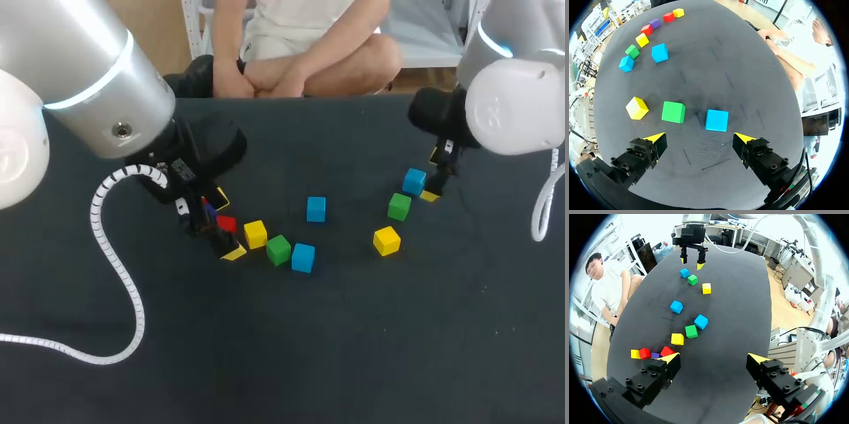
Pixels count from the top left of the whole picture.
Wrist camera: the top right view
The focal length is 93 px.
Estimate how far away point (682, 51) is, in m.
0.189
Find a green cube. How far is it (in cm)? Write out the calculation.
Location: (673, 111)
Edge pixels: (672, 122), (675, 102)
Size in pixels = √((675 − 672)² + (122 − 102)²) = 20 px
Actual size ≈ 2.9 cm
Depth = focal length × actual size ÷ size in pixels = 93 × 2.9 ÷ 20 = 13.5 cm
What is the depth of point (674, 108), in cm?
13.2
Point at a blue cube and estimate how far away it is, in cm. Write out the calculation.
Location: (716, 120)
Edge pixels: (706, 119), (728, 122)
Size in pixels = √((728 − 706)² + (122 − 119)²) = 22 px
Actual size ≈ 3.3 cm
Depth = focal length × actual size ÷ size in pixels = 93 × 3.3 ÷ 22 = 13.9 cm
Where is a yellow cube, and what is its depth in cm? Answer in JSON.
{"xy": [636, 108], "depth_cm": 13.0}
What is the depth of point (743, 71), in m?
0.181
